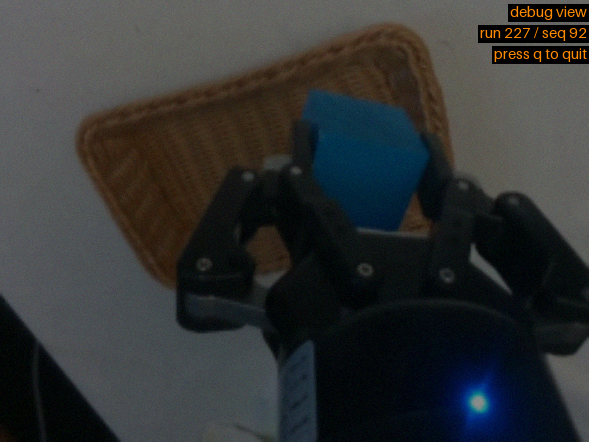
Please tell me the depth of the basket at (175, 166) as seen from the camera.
Around 53 centimetres

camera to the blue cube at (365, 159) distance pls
Around 20 centimetres

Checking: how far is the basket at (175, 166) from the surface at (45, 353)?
Around 35 centimetres

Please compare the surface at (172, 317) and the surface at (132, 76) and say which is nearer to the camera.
The surface at (132, 76)

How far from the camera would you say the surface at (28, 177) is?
Around 56 centimetres

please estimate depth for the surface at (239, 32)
Around 47 centimetres

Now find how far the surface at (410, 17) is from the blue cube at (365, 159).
Around 30 centimetres

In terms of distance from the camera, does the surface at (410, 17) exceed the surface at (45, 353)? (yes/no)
No

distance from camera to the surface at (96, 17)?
Around 47 centimetres

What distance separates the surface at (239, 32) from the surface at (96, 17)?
Around 12 centimetres

